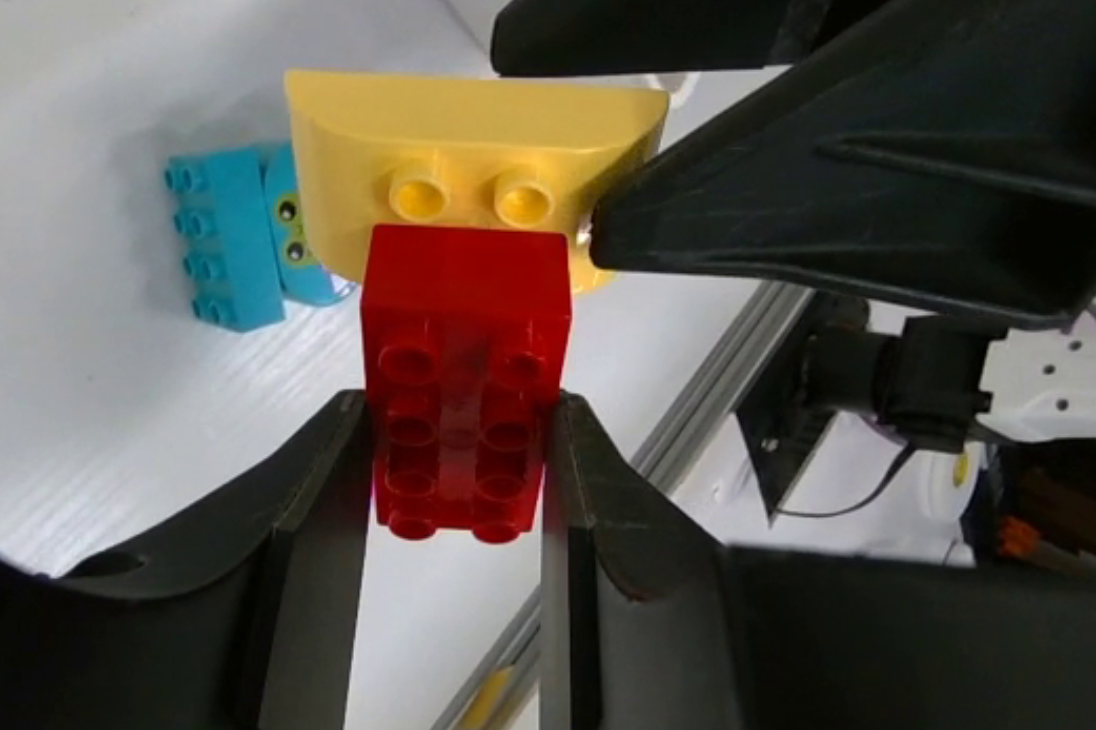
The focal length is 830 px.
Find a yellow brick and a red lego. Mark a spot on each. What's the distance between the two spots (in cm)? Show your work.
Yellow brick: pixel (459, 152), depth ≈ 12.4 cm
Red lego: pixel (463, 303), depth ≈ 12.2 cm
Offset in the image plane ≈ 2.3 cm
Depth offset = 12.4 - 12.2 = 0.2 cm
Distance = √(offset in the image plane² + depth offset²) = √(2.3² + 0.2²) = 2.3 cm
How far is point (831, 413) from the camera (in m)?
0.680
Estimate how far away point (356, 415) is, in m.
0.126
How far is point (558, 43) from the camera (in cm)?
17.3
